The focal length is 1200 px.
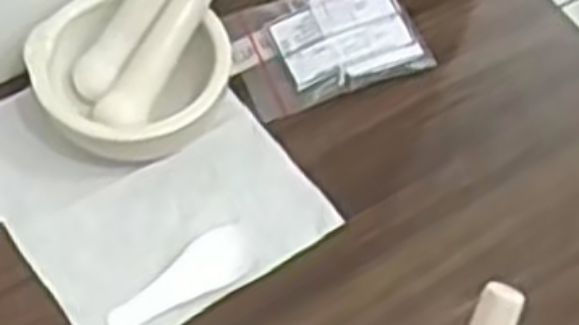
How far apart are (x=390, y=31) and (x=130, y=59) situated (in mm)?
145

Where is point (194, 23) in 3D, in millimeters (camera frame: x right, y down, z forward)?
(-49, -71, 617)

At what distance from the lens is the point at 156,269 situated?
22.96 inches

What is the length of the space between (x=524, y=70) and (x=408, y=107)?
67 mm

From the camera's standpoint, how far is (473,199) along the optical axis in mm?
615

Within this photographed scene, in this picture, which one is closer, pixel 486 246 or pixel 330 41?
pixel 486 246

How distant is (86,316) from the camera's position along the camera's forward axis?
1.878 feet

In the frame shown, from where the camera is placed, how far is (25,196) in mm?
609

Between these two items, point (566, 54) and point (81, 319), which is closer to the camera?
point (81, 319)

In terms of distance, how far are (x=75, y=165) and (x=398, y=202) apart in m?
0.167

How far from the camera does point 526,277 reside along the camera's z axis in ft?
1.932

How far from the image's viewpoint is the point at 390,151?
0.635m

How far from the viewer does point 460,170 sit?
624mm

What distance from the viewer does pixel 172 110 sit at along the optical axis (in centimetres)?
60.2

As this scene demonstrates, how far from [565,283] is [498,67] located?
0.132 metres

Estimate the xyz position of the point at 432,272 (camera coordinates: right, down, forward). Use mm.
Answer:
(69, 53, 578)

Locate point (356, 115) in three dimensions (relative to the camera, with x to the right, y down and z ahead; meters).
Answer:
(0.036, -0.025, 0.647)

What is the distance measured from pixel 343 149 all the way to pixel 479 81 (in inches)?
3.40

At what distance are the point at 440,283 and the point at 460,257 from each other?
0.022 m

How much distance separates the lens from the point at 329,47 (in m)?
0.656

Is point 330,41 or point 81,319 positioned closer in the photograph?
point 81,319
